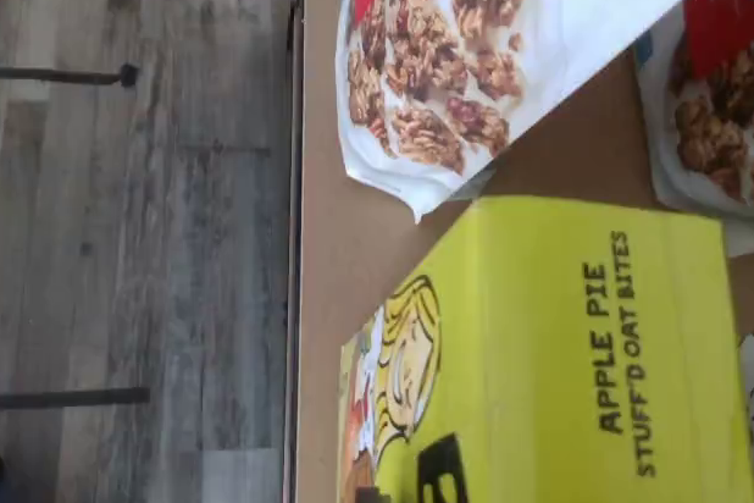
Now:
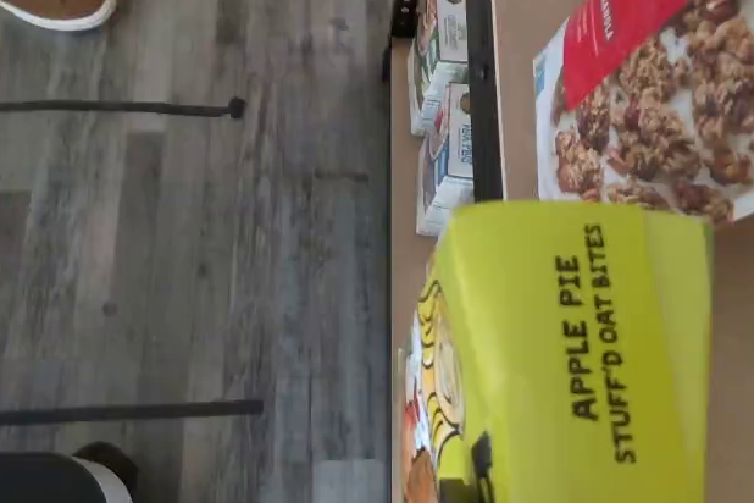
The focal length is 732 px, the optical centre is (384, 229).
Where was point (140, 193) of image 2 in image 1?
[19, 166]
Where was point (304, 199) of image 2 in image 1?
[200, 174]
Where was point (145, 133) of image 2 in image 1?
[27, 102]
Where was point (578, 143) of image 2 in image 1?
[363, 63]
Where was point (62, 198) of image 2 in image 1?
out of view
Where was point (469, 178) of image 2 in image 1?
hidden
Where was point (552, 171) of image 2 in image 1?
[346, 102]
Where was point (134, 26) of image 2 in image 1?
out of view
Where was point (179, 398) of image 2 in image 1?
[58, 386]
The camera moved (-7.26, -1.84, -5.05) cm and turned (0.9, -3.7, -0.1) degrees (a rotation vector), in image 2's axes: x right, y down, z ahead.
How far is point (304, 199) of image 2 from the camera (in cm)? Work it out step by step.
Same point in image 1: (200, 174)
Lens distortion: small
Corrected for the turn = (200, 174) rotated by (-0.9, 3.7, 0.1) degrees = (250, 186)
Disparity in x = 250 - 304 = -54 px
Pixels from centre = 250 - 384 = -134 px
Depth = (focal length × move right - pixels from centre × move ahead) / disparity = (732 × (-7.26) - (-134) × (-5.05)) / (-54) = (-5314.32 - 676.7) / (-54) = -5991.02 / (-54) = 110.9 cm
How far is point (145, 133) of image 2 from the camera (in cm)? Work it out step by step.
Same point in image 1: (27, 102)
Lens distortion: small
Corrected for the turn = (27, 102) rotated by (-0.9, 3.7, 0.1) degrees = (85, 117)
Disparity in x = 85 - 145 = -60 px
Pixels from centre = 85 - 384 = -299 px
Depth = (focal length × move right - pixels from centre × move ahead) / disparity = (732 × (-7.26) - (-299) × (-5.05)) / (-60) = (-5314.32 - 1509.95) / (-60) = -6824.27 / (-60) = 113.7 cm
